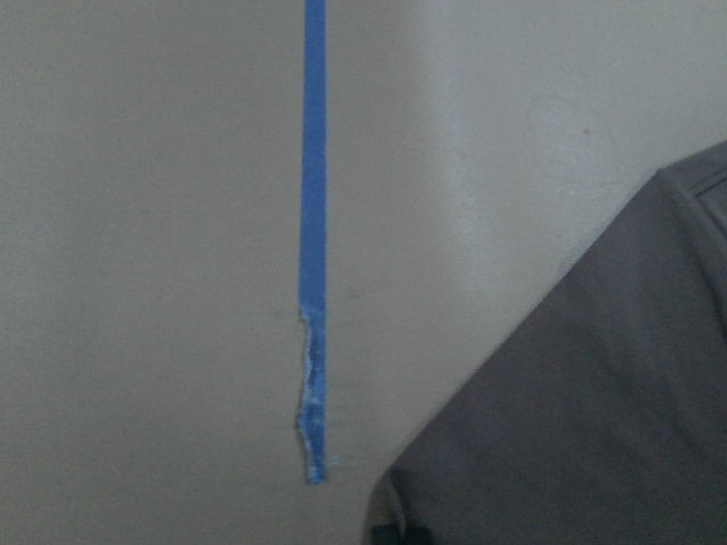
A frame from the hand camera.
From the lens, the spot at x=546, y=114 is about 0.240 metres away.
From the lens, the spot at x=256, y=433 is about 0.173 metres away.
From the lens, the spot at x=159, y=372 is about 0.179 metres away.
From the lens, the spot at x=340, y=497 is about 0.167 metres away.
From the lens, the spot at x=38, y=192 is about 0.205 metres away.
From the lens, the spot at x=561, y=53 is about 0.256 metres away.
